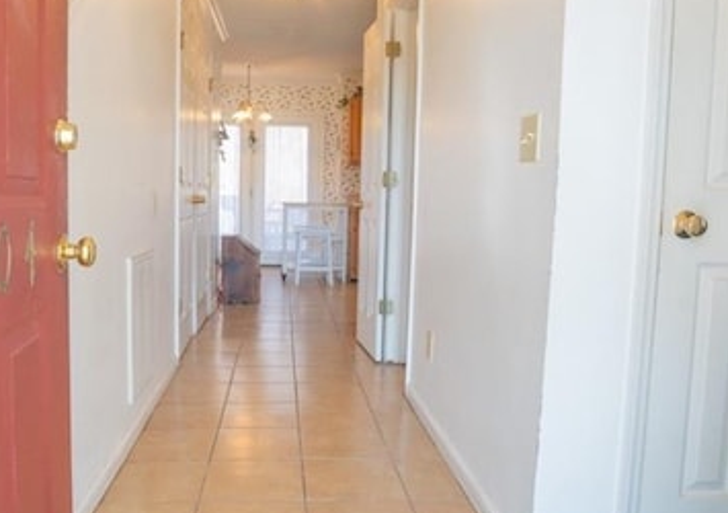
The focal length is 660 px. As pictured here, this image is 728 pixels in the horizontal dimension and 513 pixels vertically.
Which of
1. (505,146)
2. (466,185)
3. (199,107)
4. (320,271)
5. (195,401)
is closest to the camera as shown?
(505,146)

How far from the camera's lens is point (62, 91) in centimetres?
115

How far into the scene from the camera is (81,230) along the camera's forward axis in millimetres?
1765

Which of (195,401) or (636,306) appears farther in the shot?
(195,401)

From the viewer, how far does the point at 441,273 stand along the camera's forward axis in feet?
8.50

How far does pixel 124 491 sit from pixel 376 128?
7.80 ft

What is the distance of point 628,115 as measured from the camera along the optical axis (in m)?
1.52

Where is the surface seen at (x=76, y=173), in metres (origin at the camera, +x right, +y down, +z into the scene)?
(-0.75, -0.22, 1.71)

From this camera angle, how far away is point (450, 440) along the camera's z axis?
2.36 m

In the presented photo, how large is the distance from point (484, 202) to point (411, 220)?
138 cm

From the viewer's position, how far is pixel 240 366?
3.53m

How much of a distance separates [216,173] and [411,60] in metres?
2.34

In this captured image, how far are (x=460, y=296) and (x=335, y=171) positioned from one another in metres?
6.10

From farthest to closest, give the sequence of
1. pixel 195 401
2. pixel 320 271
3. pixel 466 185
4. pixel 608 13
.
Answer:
pixel 320 271 > pixel 195 401 > pixel 466 185 > pixel 608 13

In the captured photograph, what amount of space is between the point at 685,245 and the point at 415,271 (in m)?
1.57

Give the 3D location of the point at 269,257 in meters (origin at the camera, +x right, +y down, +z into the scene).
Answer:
(-1.20, 0.01, 8.37)

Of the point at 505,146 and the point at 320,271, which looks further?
the point at 320,271

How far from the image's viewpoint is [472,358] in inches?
84.8

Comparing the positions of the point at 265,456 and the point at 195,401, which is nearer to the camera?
the point at 265,456

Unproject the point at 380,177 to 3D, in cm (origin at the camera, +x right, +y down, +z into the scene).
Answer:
(9, -45, 372)

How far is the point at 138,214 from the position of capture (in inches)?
96.6

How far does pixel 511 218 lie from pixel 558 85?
1.39 feet

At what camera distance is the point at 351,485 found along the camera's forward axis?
216 cm
